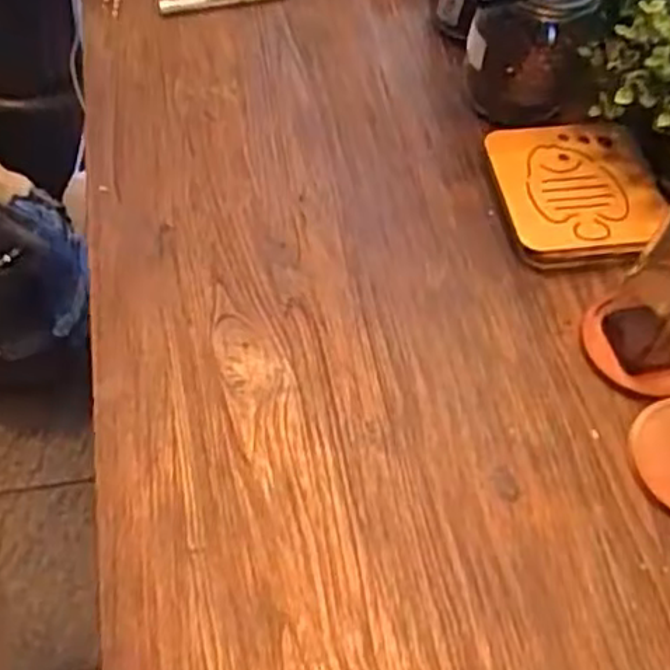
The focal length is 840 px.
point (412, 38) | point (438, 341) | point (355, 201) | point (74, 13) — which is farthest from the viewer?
point (74, 13)

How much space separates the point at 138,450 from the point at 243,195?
260mm

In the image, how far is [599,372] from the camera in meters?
0.690

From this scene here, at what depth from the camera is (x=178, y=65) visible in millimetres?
854

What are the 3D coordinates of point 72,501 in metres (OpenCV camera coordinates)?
(-0.448, 0.279, 1.438)

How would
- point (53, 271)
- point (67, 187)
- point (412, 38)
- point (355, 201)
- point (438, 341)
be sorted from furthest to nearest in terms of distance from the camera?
point (53, 271)
point (67, 187)
point (412, 38)
point (355, 201)
point (438, 341)

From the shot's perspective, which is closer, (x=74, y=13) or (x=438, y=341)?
(x=438, y=341)

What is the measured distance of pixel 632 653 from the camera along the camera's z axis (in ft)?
1.900

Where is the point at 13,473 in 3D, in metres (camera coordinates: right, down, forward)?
(-0.560, 0.237, 1.463)

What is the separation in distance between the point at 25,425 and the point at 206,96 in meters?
0.876

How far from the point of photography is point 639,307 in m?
0.703

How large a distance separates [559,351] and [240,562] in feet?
1.010

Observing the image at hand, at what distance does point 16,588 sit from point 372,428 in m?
0.944

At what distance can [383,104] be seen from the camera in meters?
0.840

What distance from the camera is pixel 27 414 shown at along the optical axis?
148.5 cm

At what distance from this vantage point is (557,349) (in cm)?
70.0

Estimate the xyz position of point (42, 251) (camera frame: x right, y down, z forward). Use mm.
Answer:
(-472, -136, 1327)

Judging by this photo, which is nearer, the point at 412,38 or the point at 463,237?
the point at 463,237

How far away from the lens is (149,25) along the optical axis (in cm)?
87.6

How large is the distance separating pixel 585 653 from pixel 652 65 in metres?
0.441

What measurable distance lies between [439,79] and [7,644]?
105.5cm

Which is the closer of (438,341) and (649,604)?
(649,604)

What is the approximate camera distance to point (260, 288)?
0.707 meters
